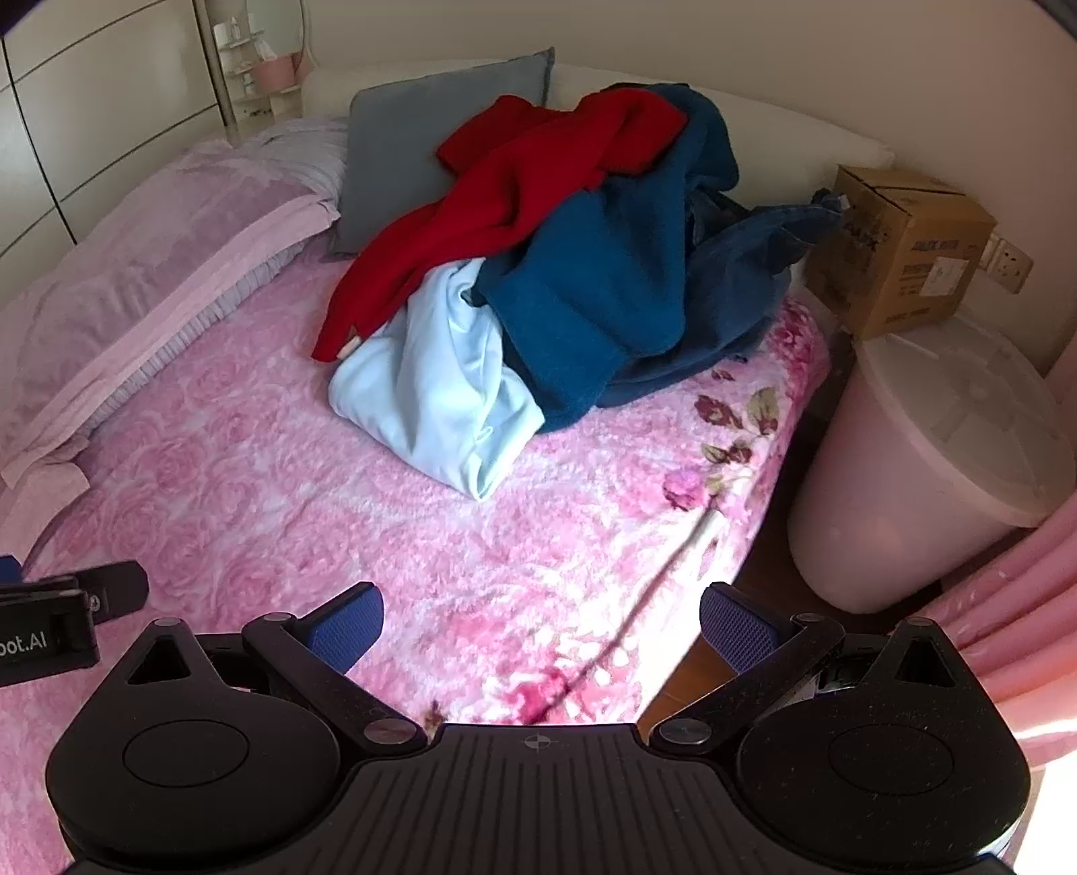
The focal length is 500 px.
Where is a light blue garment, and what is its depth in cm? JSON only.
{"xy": [438, 391], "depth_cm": 50.6}
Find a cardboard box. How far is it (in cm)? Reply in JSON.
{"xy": [902, 250], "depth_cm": 46.8}
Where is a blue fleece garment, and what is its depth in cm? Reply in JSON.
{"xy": [606, 290], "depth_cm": 52.3}
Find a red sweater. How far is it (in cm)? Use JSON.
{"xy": [512, 196], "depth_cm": 54.4}
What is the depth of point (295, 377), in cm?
66.6
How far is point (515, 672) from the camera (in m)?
0.41
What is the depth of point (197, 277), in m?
0.67
